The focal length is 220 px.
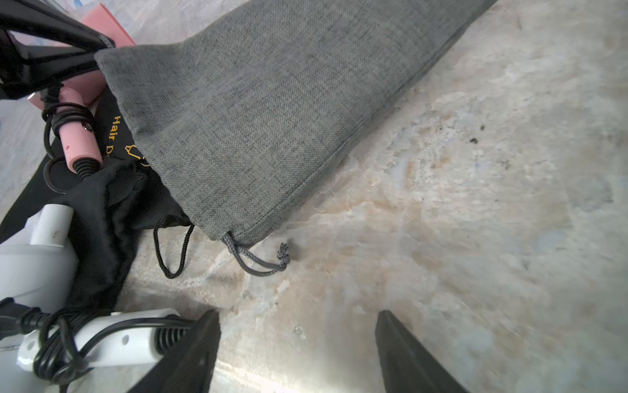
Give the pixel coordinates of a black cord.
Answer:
(58, 346)

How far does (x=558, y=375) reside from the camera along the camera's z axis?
0.126 meters

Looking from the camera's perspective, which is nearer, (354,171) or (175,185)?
(175,185)

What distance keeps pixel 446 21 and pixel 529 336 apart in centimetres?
20.0

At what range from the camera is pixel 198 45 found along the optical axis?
196mm

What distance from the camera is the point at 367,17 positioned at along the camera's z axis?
165 millimetres

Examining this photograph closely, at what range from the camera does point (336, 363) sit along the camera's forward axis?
0.163m

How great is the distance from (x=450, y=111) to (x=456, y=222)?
9.1cm

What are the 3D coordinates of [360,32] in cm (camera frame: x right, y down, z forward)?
(4.5, -11.4, 16.3)

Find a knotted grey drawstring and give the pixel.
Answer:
[261, 262]

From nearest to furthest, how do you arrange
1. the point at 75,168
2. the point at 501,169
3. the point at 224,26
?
the point at 501,169
the point at 224,26
the point at 75,168

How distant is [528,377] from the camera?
0.426 feet

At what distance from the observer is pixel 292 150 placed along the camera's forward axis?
5.74 inches

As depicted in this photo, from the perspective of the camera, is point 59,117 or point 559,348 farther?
point 59,117

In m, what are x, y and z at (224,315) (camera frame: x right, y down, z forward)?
(-0.070, 0.102, 0.202)

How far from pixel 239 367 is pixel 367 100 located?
22.2 cm

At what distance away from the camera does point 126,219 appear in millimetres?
240

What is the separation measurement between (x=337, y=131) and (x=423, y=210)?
3.65 inches

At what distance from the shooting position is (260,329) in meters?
0.188
